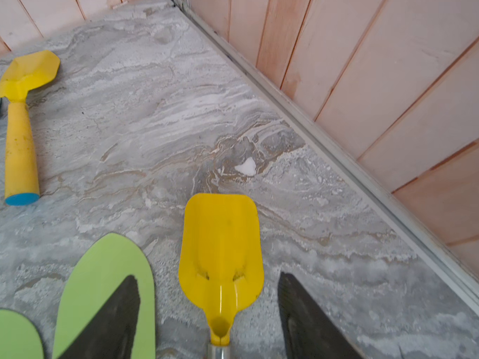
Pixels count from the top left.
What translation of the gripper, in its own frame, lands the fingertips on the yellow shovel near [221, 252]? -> right: 0.7 cm; down: 5.7 cm; forward: 6.8 cm
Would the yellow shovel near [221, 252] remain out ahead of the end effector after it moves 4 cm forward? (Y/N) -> Y
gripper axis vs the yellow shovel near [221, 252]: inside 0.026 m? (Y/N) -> N
